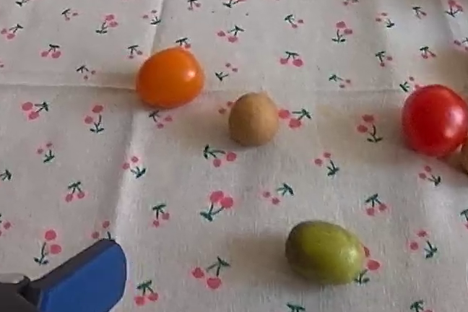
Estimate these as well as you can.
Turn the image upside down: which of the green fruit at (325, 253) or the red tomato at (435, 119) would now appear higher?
the green fruit

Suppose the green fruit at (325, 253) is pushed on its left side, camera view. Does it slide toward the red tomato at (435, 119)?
yes

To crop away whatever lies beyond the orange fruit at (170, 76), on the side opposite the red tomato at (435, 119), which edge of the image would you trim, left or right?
left

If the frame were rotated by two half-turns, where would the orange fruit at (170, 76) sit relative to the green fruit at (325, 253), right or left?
left

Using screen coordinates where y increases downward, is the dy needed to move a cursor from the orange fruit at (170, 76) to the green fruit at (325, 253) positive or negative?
positive

